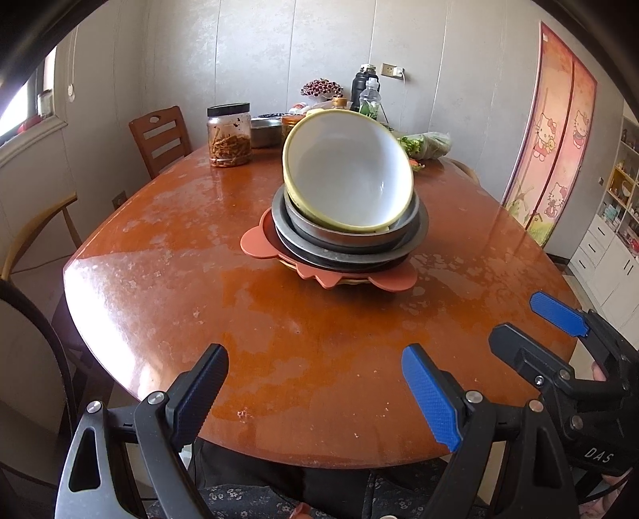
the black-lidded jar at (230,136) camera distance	0.43 m
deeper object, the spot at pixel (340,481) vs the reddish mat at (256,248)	the spot at pixel (340,481)
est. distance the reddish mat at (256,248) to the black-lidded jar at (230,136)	0.37 m
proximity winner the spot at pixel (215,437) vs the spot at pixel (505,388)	the spot at pixel (215,437)
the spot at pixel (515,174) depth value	1.22 m
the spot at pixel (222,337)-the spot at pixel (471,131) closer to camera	the spot at pixel (222,337)
